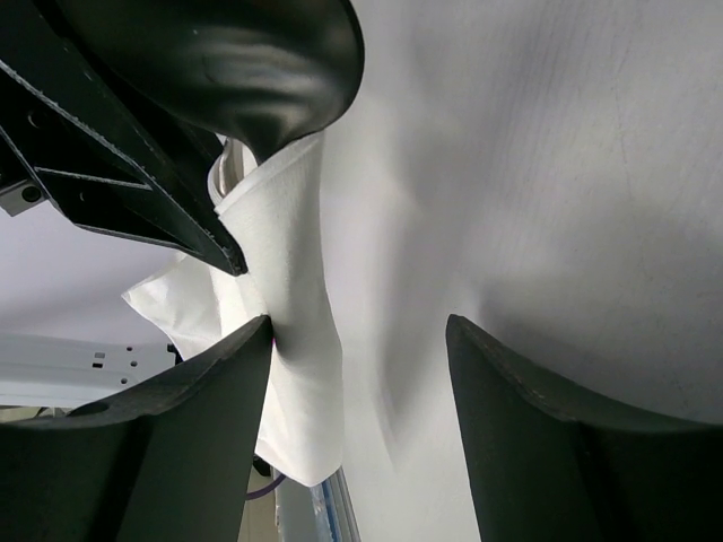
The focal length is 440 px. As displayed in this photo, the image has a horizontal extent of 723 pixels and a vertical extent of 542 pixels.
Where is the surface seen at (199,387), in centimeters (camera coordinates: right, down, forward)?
(-3.2, 2.2, 8.7)

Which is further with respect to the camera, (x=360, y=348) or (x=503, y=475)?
(x=360, y=348)

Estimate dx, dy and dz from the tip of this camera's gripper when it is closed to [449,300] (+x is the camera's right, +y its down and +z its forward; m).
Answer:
(0.035, -0.008, 0.025)

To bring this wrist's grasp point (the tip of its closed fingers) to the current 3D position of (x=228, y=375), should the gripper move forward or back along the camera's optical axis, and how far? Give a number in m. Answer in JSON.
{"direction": "back", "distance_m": 0.047}

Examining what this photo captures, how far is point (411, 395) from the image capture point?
21.1 cm

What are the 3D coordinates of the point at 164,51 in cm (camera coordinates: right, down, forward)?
(-4.1, -4.7, 9.1)

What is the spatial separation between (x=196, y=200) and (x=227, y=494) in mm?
81

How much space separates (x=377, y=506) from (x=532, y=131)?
231 mm

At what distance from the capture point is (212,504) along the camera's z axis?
0.092 m

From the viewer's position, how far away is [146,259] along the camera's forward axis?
0.693 m

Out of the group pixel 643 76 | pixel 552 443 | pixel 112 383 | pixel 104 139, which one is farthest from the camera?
pixel 112 383

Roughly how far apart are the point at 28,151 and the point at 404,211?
15.1 cm

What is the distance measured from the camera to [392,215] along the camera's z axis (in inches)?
9.25

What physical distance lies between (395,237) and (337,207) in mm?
138

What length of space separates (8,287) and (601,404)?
0.829 m

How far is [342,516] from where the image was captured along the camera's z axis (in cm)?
34.8

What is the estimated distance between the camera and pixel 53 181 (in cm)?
15.4

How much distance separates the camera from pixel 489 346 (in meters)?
0.113

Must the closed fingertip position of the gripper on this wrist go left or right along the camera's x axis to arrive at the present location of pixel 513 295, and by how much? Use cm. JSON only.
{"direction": "right", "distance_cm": 4.7}

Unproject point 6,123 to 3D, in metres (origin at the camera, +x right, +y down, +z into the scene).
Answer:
(-0.112, -0.048, 0.137)

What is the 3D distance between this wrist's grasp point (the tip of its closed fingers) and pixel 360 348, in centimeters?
14.9

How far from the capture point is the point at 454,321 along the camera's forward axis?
0.469ft

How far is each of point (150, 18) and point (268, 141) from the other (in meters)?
0.034

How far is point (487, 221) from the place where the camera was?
0.147 metres

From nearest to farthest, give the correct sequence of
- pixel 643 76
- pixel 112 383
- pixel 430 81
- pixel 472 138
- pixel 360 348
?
pixel 643 76 < pixel 472 138 < pixel 430 81 < pixel 360 348 < pixel 112 383

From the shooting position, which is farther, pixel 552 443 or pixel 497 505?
pixel 497 505

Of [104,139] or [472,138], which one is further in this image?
[472,138]
